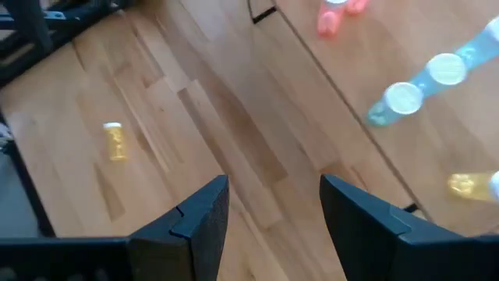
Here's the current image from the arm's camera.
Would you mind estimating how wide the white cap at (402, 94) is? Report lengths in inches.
1.1 in
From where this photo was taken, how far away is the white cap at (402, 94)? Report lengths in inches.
7.9 in
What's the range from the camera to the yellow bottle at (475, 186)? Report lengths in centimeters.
23.9 cm
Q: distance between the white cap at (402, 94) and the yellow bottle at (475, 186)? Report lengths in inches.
5.1 in
